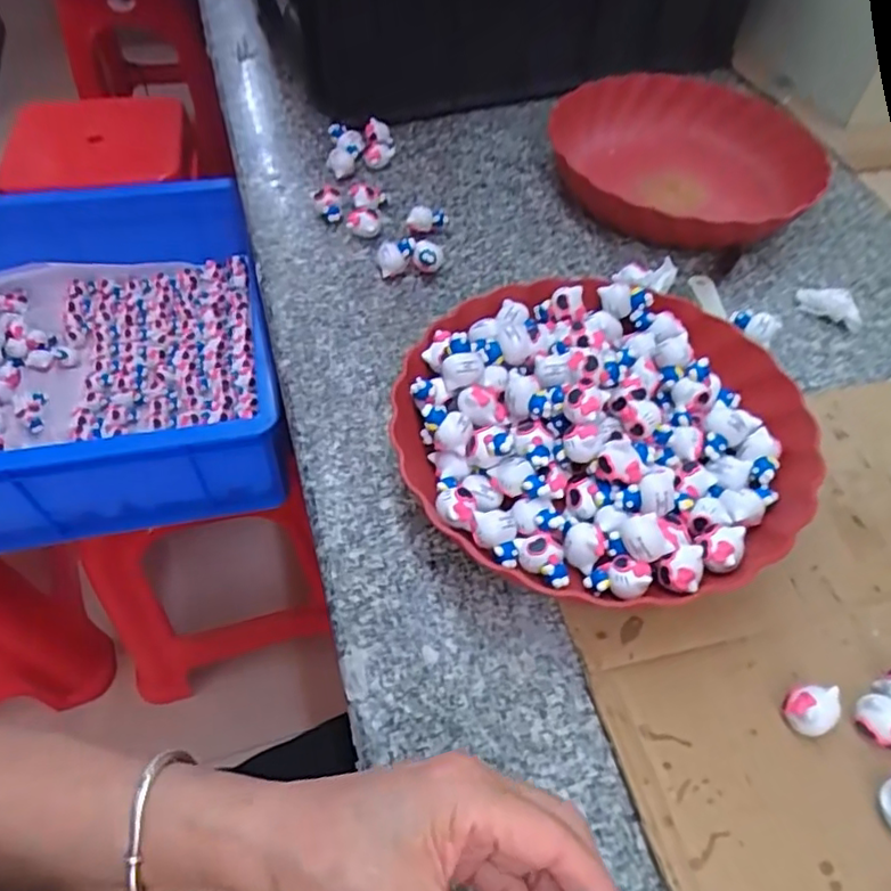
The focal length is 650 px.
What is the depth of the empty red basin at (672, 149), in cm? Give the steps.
Endpoints: (551, 147), (830, 170)
Actual size ≈ 25.3 cm
Size in the image = √((830 - 551)² + (170 - 147)²) = 280 px
Distance = focal length × actual size / size in the image = 650 × 25.3 / 280 = 58.7 cm
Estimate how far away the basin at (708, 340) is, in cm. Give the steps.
Endpoints: (388, 435), (820, 435)
Actual size ≈ 26.7 cm
Size in the image = 820 - 388 = 432 px
Distance = focal length × actual size / size in the image = 650 × 26.7 / 432 = 40.2 cm
